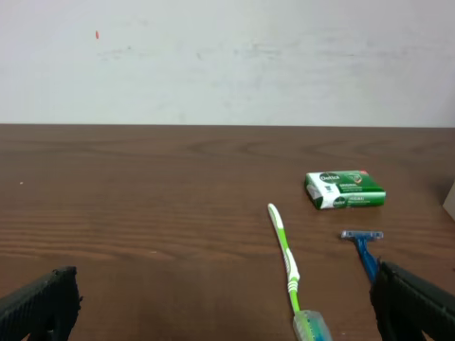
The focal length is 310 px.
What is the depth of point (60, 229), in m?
0.353
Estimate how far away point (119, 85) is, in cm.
57.0
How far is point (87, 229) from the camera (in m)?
0.353
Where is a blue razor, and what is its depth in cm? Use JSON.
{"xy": [359, 237], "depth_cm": 33.9}
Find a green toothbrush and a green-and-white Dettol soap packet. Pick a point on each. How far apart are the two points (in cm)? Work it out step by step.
Green toothbrush: at (313, 322), depth: about 24.9 cm
Green-and-white Dettol soap packet: at (346, 188), depth: about 38.5 cm
Offset across the image: about 13.1 cm
Depth offset = 38.5 - 24.9 = 13.6 cm
Total distance = sqrt(offset across the image^2 + depth offset^2) = sqrt(13.1^2 + 13.6^2) = 18.9 cm
